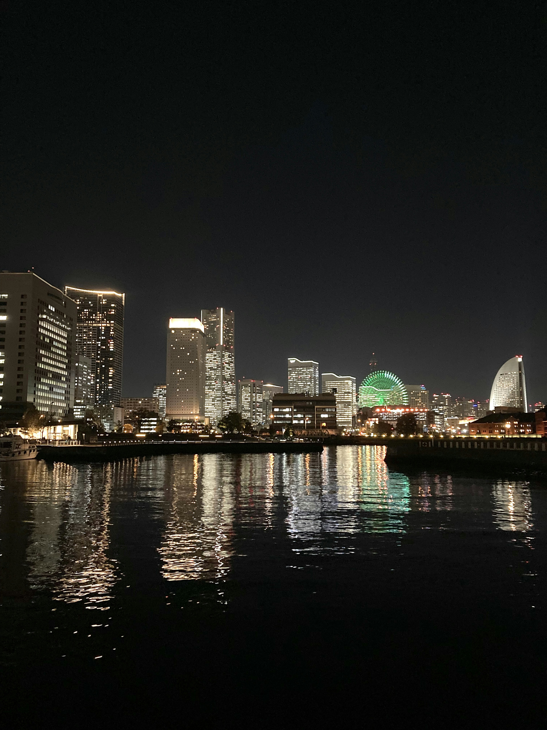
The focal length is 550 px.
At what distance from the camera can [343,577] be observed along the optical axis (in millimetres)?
17578

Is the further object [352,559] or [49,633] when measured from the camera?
[352,559]

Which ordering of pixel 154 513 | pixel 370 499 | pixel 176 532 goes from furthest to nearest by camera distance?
pixel 370 499 > pixel 154 513 > pixel 176 532

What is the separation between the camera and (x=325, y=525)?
1091 inches

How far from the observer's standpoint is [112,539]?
77.9ft

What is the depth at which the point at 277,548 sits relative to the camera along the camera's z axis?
22.0 m

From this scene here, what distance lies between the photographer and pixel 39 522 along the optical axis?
28.4m

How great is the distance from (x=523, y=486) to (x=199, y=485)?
1150 inches

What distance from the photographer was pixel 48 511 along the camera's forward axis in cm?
3288

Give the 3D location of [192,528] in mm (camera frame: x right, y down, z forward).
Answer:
(-3899, 7898, 26484)

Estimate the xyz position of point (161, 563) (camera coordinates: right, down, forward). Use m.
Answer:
(-3.94, 6.99, 19.31)

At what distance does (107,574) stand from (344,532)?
465 inches

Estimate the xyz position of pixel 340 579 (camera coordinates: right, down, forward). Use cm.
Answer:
(212, 681, 1742)

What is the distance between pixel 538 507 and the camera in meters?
34.1

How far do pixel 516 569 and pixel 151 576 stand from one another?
478 inches

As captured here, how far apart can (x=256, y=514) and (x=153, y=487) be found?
19.3 m

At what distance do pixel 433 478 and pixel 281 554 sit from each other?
4451 centimetres

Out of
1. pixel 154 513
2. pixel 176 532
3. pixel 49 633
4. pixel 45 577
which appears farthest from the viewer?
pixel 154 513

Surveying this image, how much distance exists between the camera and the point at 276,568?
1883 centimetres

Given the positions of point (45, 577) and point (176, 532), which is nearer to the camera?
point (45, 577)

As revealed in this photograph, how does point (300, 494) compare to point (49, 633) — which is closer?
point (49, 633)

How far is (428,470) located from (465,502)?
41.4m

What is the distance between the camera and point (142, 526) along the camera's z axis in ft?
88.6
